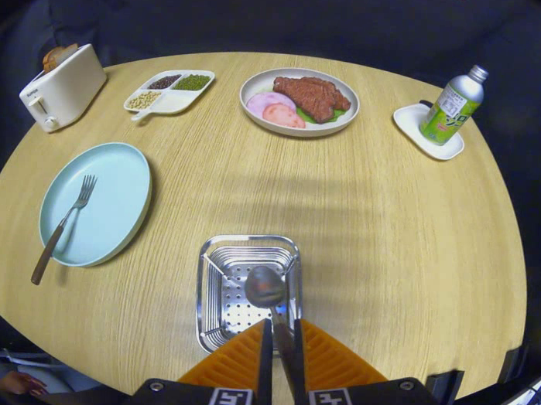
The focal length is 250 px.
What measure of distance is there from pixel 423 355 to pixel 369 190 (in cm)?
26.8

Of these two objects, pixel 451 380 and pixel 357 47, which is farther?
pixel 357 47

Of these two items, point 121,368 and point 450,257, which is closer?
point 121,368

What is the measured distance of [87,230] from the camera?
288 millimetres

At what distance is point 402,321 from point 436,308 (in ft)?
0.184

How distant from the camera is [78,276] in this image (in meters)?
0.260

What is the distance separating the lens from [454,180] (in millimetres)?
346

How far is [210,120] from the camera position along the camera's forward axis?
1.310 feet

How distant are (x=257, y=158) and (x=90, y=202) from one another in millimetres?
263

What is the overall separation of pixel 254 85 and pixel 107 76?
1.642 ft

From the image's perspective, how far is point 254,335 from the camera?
0.377 ft

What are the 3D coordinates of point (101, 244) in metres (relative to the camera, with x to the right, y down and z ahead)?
(-0.225, 0.058, 0.277)

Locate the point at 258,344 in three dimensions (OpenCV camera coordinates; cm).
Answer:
(-0.7, 7.9, 10.6)

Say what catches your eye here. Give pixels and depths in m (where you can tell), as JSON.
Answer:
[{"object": "wire cutlery holder", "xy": [217, 295]}, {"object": "spoon", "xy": [266, 287]}, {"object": "green bottle", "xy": [454, 107], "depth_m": 0.304}, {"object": "fork", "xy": [63, 225]}, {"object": "light blue plate", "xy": [116, 188], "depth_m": 0.321}, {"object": "round table", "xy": [402, 241], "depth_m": 0.295}]

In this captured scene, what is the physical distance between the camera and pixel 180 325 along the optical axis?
241 mm

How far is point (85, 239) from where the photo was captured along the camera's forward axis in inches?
11.04

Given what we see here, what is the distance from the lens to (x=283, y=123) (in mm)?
370

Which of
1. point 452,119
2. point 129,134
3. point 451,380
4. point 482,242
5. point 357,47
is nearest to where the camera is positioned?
point 451,380
